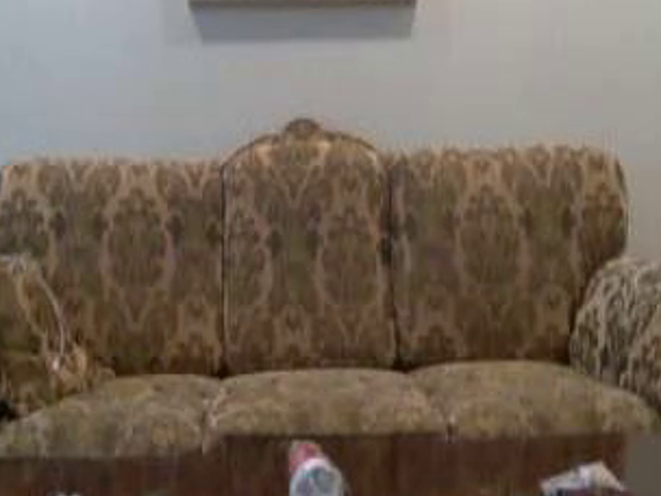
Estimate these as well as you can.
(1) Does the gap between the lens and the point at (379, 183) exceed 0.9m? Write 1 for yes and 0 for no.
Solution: 1
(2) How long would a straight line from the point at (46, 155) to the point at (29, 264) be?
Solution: ~0.59m
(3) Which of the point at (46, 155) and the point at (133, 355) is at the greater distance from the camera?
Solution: The point at (46, 155)
